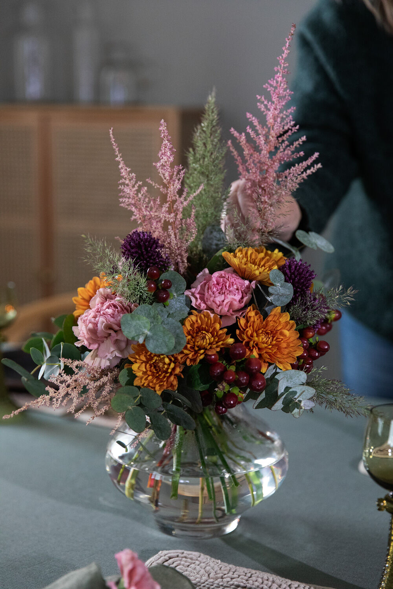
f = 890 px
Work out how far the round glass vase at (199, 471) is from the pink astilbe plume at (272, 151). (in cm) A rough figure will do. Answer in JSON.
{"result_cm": 34}

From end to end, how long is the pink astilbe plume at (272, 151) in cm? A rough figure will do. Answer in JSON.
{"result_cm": 22}

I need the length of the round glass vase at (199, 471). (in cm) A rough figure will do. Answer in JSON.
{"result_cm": 19}

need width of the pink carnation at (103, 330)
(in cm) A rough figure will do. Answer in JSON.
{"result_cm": 8}

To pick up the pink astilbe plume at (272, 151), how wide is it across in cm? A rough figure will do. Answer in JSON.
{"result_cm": 9}

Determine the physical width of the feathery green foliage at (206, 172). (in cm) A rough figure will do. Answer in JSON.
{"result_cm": 4}

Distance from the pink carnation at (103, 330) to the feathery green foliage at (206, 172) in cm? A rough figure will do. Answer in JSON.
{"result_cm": 21}

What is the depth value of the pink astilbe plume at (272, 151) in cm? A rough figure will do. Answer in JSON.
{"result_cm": 93}

